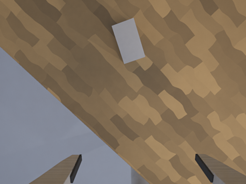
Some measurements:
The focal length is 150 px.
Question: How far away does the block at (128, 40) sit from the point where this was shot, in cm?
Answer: About 21.5 centimeters.

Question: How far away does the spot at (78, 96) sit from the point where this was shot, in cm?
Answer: About 28.1 centimeters.

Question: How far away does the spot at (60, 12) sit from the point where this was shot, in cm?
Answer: About 25.1 centimeters.

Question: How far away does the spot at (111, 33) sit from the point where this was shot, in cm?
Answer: About 25.5 centimeters.

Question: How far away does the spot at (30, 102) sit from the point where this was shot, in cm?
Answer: About 122.2 centimeters.

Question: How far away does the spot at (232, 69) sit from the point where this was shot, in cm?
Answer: About 26.1 centimeters.

